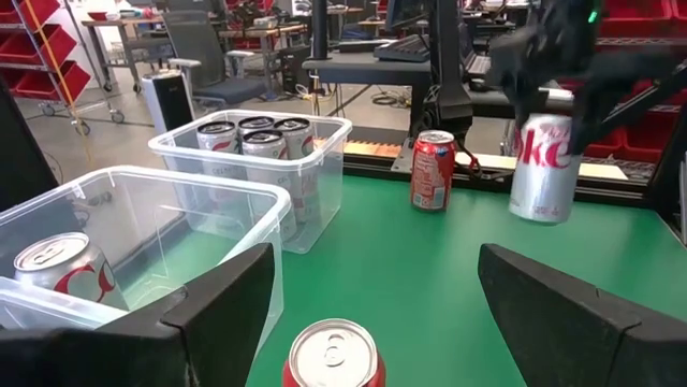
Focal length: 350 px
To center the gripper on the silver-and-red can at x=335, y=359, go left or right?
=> Left
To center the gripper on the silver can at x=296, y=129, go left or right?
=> Left
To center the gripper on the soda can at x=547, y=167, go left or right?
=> Right
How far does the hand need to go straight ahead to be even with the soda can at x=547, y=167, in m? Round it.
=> Around 0.28m
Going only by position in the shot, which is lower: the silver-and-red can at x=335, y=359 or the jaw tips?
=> The silver-and-red can at x=335, y=359
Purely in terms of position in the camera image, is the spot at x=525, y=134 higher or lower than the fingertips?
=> Higher
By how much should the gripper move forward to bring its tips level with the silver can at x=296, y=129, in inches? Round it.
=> Around 15in
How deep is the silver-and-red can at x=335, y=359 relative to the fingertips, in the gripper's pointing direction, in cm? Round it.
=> Around 6cm
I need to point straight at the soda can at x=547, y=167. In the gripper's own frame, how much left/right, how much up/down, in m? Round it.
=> Right 0.21m; down 0.05m
